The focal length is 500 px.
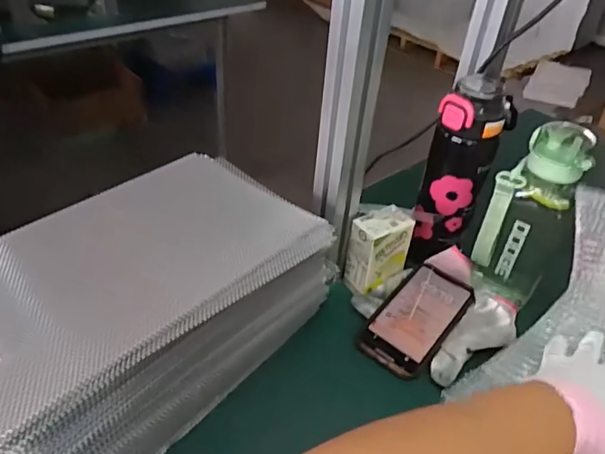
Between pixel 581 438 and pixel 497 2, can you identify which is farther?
pixel 497 2

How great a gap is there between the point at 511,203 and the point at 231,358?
356 millimetres

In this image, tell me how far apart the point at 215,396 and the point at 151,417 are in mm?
89

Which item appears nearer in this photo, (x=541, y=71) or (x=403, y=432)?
(x=403, y=432)

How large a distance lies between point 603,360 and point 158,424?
16.37 inches

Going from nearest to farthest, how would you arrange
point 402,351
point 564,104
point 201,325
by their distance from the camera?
point 201,325
point 402,351
point 564,104

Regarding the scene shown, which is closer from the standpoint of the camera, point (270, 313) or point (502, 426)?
point (502, 426)

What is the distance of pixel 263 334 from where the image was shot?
52.2cm

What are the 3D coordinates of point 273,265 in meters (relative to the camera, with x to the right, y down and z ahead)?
(-0.027, 0.037, 0.480)

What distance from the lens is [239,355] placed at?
503mm

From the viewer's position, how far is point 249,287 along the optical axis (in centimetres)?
45.9

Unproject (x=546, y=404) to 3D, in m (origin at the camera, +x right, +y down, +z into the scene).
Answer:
(0.176, 0.128, 0.361)

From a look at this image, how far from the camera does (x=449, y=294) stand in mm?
623

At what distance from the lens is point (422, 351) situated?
56.2 cm

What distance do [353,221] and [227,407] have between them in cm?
25.0

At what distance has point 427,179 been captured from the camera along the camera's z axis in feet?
2.11

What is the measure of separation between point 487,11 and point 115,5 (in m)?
1.26

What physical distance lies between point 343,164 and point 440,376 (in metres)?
0.25

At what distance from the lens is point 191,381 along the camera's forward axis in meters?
0.45

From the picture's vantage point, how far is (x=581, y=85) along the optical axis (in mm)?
2506

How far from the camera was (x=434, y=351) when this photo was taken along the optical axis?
56.6cm

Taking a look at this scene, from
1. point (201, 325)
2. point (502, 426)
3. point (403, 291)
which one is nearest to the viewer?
point (502, 426)

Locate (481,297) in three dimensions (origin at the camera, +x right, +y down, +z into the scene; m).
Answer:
(0.215, 0.085, 0.600)
